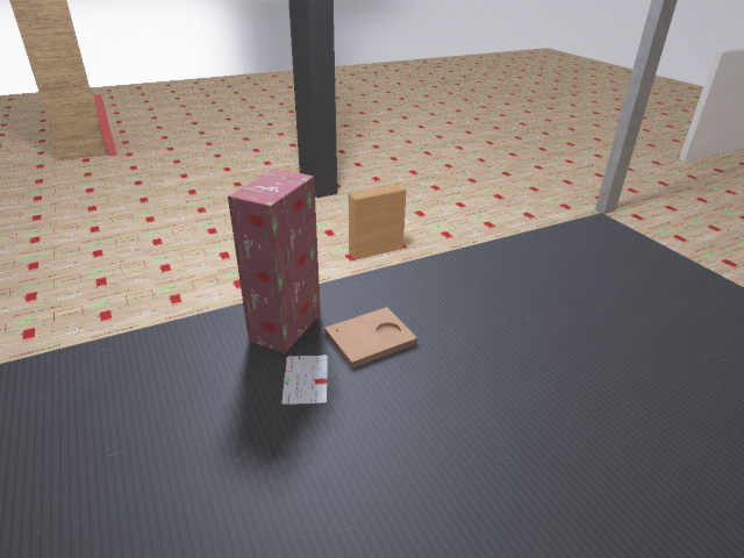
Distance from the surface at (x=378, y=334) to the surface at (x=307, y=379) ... 13 centimetres
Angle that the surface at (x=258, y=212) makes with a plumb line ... 0 degrees
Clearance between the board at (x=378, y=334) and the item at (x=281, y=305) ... 3 centimetres
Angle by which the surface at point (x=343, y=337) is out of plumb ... 89 degrees
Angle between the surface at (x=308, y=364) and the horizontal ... 0 degrees
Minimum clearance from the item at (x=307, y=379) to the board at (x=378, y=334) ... 2 centimetres
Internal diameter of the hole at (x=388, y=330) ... 3 centimetres
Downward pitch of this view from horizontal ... 33 degrees
